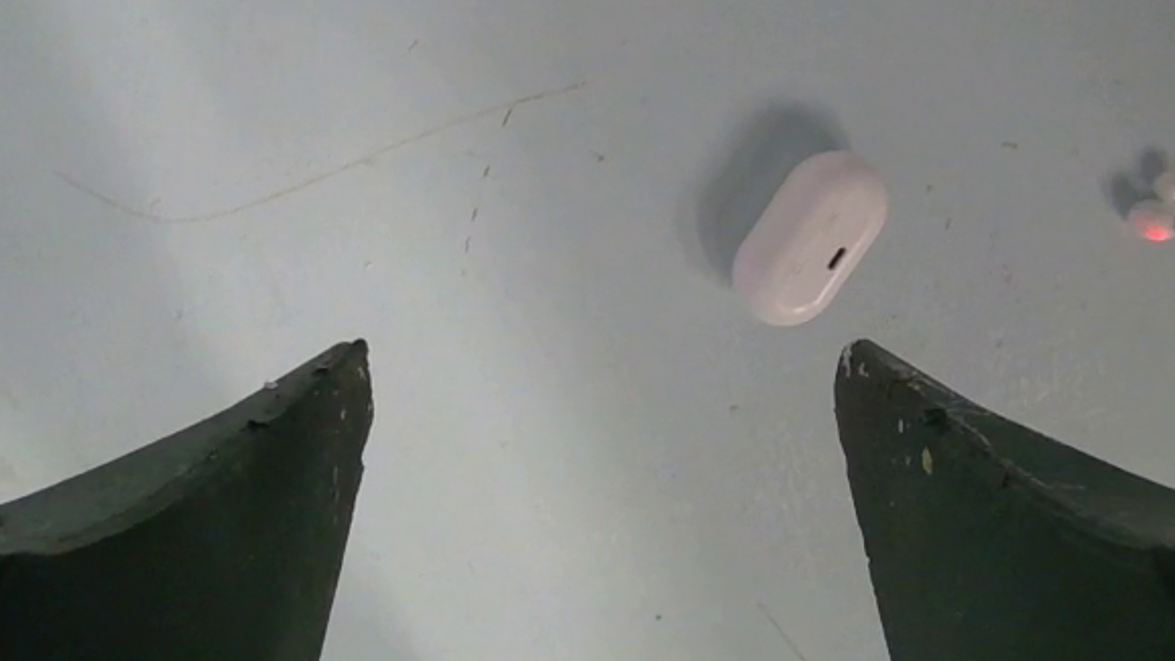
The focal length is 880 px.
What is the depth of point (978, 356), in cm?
36.4
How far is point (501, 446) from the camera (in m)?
0.329
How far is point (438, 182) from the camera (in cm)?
29.3
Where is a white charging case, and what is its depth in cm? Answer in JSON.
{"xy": [822, 220], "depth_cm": 30.2}
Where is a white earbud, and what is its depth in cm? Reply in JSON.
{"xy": [1163, 214], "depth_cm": 36.1}
